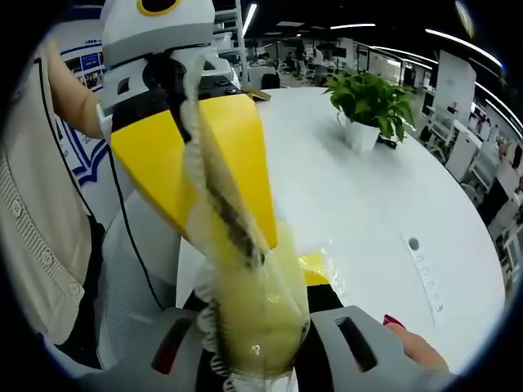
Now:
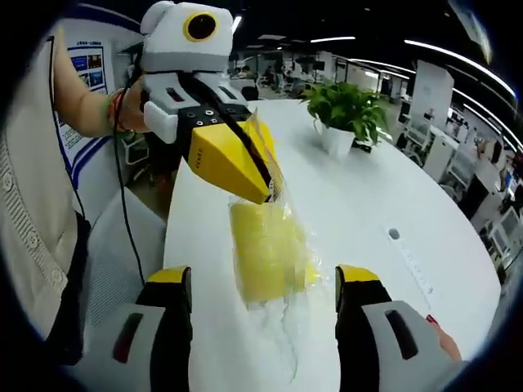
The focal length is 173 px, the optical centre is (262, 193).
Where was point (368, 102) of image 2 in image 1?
[394, 95]
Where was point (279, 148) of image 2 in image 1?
[301, 141]
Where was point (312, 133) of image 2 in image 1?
[336, 126]
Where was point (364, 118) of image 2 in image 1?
[389, 112]
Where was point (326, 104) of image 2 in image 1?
[350, 96]
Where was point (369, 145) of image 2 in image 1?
[395, 141]
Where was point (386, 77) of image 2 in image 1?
[408, 66]
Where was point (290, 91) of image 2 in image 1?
[312, 78]
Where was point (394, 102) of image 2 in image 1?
[417, 92]
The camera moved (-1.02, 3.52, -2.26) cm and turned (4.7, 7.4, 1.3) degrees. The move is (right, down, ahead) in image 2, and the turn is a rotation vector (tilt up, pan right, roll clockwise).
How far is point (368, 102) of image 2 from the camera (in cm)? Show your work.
Match in image 1: (394, 95)
Lens distortion: too large to triangulate
Estimated depth ≈ 49.8 cm
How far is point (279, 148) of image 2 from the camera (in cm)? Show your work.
Match in image 1: (301, 141)
Lens distortion: small
Without the rotation = (301, 141) rotated by (-4.7, -7.4, -1.3) degrees = (277, 156)
Disparity in y = 156 - 148 = 8 px, too small to triangulate
Estimated depth ≈ 73.4 cm
